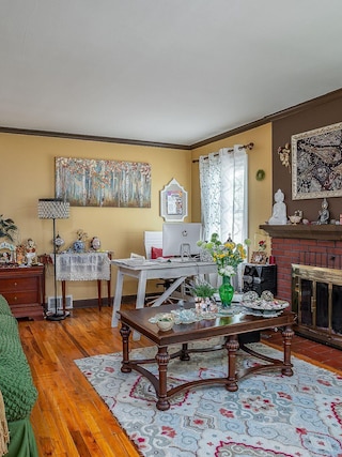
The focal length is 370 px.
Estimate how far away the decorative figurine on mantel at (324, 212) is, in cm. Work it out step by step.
Edge pixels: (324, 198), (324, 224)
Physical size: about 26.6 cm
Apparent size = 224 - 198 = 26 px
Distance from the camera = focal length * physical size / apparent size = 370 * 26.6 / 26 = 378.5 cm
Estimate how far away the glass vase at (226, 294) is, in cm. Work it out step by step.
Edge pixels: (229, 277), (222, 307)
Physical size: about 25.9 cm
Apparent size = sqrt((229 - 222)^2 + (307 - 277)^2) = 31 px
Distance from the camera = focal length * physical size / apparent size = 370 * 25.9 / 31 = 309.1 cm
